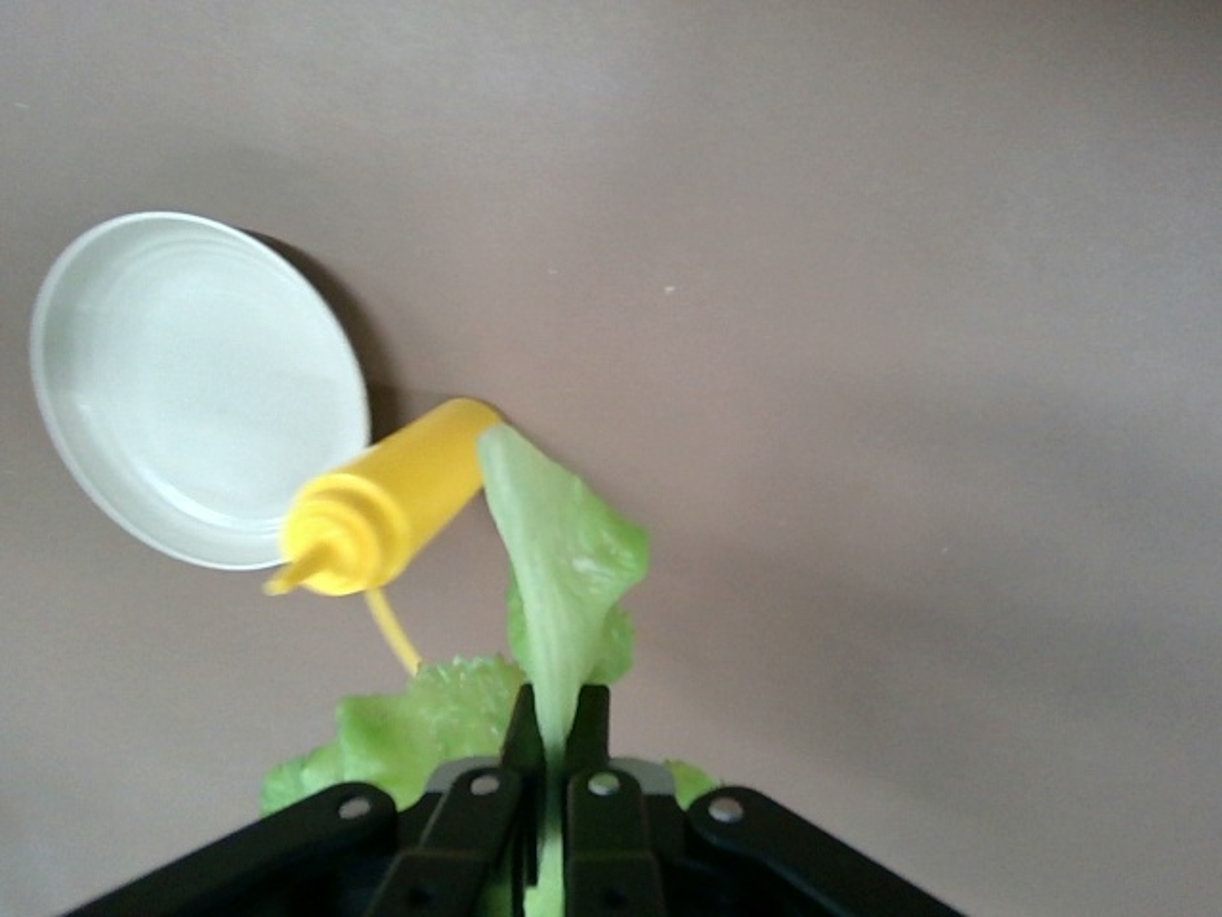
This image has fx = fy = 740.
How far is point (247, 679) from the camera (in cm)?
48.4
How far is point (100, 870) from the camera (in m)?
0.570
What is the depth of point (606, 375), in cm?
37.8
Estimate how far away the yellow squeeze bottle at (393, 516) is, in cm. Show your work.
True size ~ 4.3 cm
Opposite edges: (359, 457), (416, 554)
Size in the image = sqrt((416 - 359)**2 + (554 - 457)**2) = 113 px
Depth = focal length * true size / size in the image = 740 * 4.3 / 113 = 28.2 cm
